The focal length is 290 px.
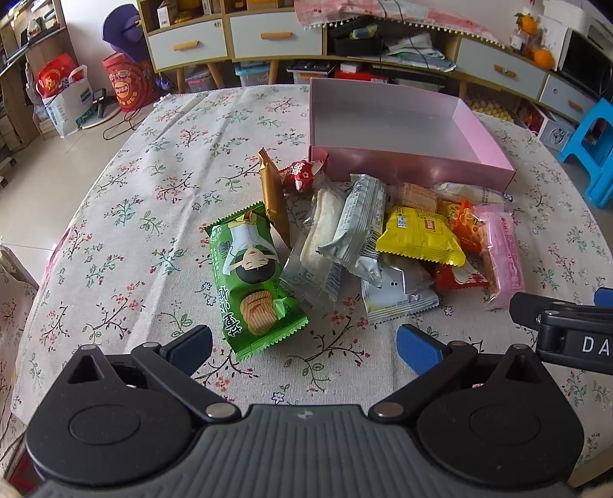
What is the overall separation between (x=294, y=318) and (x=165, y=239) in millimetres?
164

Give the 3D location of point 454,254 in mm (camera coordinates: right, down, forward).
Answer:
(105, -4, 180)

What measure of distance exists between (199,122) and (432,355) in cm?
43.6

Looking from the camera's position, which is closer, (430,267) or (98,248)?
(430,267)

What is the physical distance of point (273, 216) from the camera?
0.225m

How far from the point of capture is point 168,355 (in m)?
0.097

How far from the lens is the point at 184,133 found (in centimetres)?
37.1

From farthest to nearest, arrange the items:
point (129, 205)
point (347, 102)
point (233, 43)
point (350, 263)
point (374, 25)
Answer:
point (233, 43) → point (374, 25) → point (347, 102) → point (129, 205) → point (350, 263)

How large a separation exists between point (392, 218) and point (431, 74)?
1.100 meters

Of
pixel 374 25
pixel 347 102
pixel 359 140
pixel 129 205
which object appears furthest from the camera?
pixel 374 25

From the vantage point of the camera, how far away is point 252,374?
0.629 feet

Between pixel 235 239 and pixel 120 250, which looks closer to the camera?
pixel 235 239

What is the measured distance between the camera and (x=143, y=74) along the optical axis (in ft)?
3.363

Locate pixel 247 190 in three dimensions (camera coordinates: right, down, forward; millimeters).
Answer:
(-60, -75, 294)

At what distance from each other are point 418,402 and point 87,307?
0.289m

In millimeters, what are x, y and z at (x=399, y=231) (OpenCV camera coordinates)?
(67, -21, 194)

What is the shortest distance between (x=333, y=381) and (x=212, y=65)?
1.290m

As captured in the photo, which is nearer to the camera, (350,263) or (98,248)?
(350,263)

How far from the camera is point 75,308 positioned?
21.8 cm

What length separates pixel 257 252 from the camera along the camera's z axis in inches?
7.82

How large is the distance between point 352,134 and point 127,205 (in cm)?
29.8

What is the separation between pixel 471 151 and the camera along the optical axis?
0.343 m

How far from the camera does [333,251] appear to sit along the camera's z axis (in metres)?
0.190
